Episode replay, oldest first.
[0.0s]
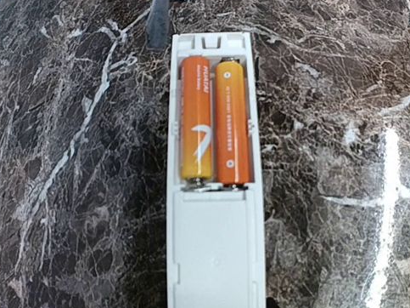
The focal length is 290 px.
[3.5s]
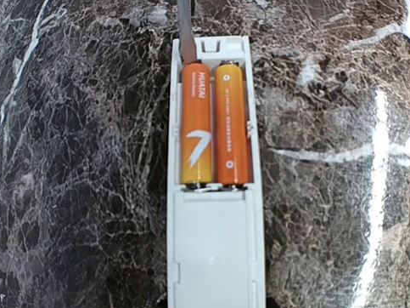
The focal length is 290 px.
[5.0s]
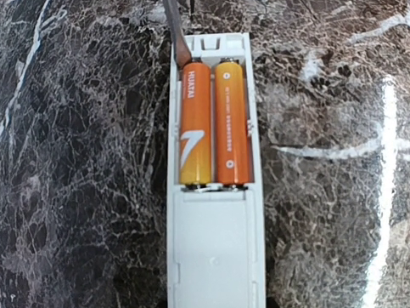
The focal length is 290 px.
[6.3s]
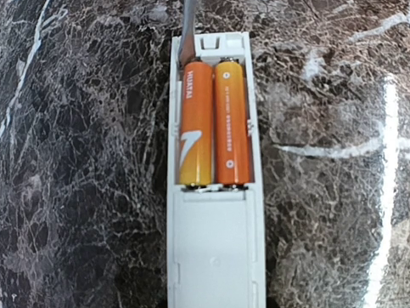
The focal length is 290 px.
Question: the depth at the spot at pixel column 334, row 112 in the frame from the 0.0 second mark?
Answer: 15.3 cm

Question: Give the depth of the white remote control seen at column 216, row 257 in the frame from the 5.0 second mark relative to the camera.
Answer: 8.0 cm

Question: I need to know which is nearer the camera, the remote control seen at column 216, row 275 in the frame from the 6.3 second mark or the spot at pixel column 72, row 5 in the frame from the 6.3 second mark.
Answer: the remote control seen at column 216, row 275 in the frame from the 6.3 second mark

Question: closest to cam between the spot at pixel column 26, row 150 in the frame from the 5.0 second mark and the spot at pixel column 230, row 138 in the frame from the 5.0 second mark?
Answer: the spot at pixel column 230, row 138 in the frame from the 5.0 second mark

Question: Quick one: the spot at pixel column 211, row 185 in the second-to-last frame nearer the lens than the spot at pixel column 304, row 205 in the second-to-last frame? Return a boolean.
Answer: true

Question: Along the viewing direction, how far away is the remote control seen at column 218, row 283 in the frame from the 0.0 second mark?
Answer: 7.8 cm

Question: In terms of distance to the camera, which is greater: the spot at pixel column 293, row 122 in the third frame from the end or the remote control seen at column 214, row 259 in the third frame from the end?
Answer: the spot at pixel column 293, row 122 in the third frame from the end

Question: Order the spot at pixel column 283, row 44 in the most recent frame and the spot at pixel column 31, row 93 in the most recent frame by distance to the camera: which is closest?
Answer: the spot at pixel column 283, row 44 in the most recent frame

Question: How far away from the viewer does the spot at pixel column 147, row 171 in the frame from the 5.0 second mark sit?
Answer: 12.5 cm

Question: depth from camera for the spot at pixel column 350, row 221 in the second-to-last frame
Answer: 10.5 cm

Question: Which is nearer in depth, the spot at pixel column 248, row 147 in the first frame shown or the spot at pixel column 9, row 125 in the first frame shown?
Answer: the spot at pixel column 248, row 147 in the first frame shown

